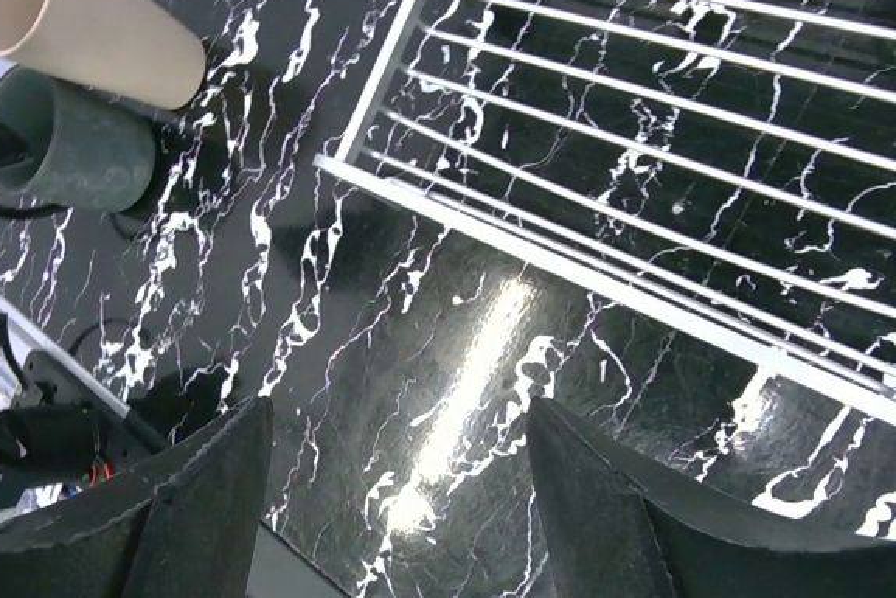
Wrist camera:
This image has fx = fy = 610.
To get the beige cup near (55, 13) closer to the gripper, should someone slide it left or right in the camera image? -> right
Suppose a sheet of paper hides the photo's left half. Would most of the teal cup near (93, 152) be hidden? -> yes
For someone looking through this camera's viewfinder, is the beige cup near (55, 13) on their right or left? -> left
